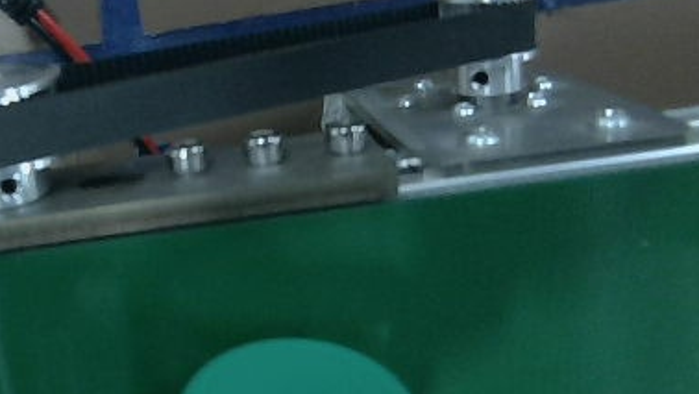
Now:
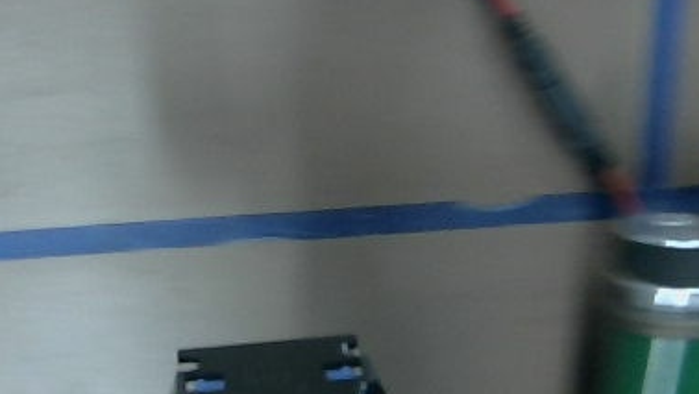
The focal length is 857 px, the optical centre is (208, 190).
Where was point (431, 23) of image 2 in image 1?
out of view
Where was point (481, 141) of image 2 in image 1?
out of view
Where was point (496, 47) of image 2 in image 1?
out of view
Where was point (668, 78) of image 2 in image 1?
out of view
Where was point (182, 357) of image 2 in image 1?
out of view
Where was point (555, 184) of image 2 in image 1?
out of view
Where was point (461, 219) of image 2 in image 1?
out of view
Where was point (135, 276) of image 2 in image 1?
out of view
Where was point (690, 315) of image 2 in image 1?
out of view
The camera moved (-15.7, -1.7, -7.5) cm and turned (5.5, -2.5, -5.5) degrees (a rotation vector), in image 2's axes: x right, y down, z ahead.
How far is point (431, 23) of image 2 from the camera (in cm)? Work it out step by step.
Same point in image 1: out of view, so can't triangulate
Estimated depth ≈ 27.0 cm
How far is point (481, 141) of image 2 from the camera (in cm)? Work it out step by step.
Same point in image 1: out of view, so can't triangulate
Estimated depth ≈ 28.0 cm
